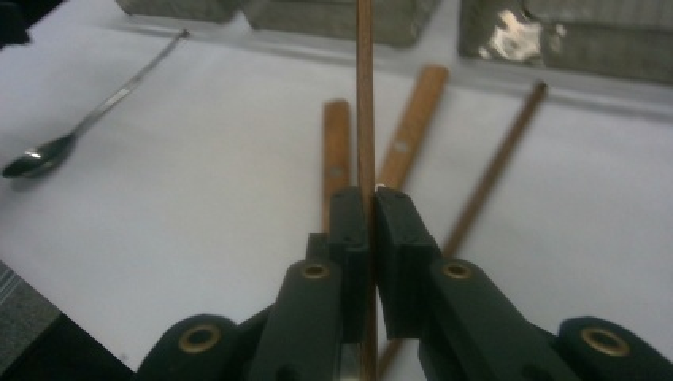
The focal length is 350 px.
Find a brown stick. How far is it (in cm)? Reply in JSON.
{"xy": [337, 110], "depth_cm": 20.6}
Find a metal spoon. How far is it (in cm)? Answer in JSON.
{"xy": [40, 157], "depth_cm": 25.5}
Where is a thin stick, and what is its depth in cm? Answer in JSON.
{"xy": [499, 162], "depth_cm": 17.8}
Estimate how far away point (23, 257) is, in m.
0.215
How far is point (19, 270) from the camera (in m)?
0.210
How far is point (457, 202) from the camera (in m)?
0.171
